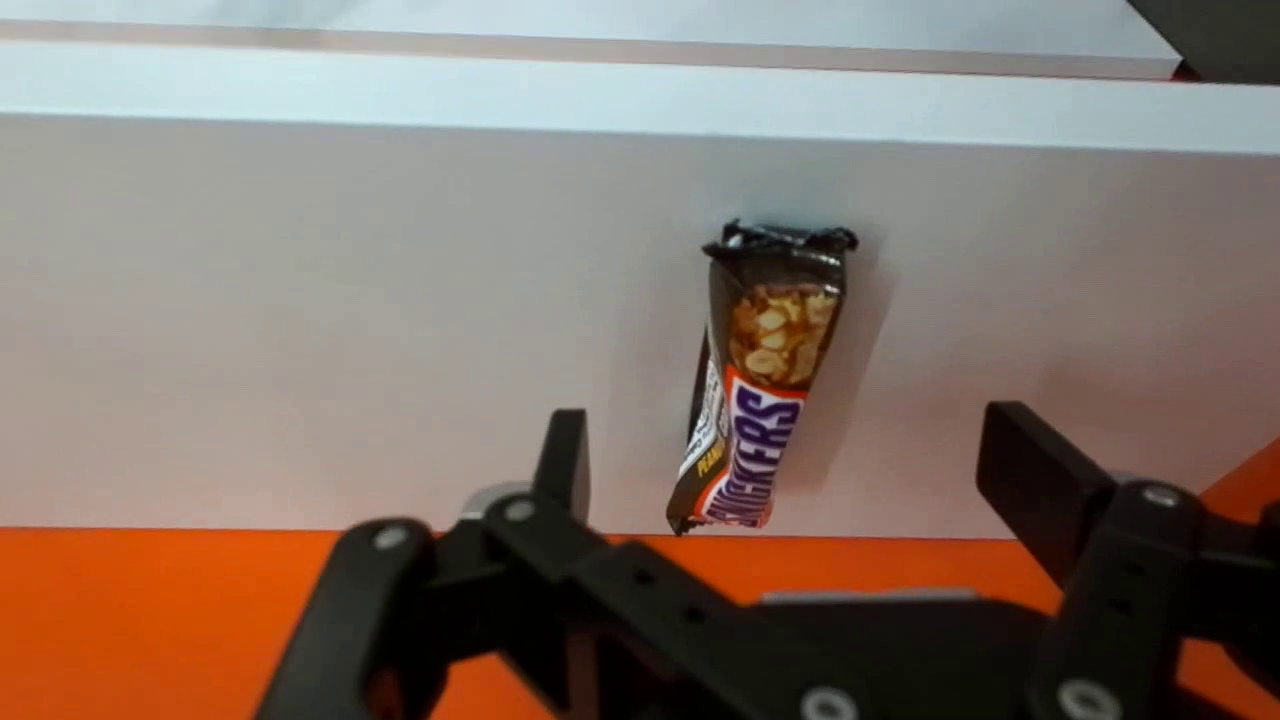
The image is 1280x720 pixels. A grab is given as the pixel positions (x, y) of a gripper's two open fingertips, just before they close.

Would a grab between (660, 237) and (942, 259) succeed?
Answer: No

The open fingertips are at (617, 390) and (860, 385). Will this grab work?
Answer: Yes

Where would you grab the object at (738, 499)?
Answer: [[662, 382], [818, 389]]

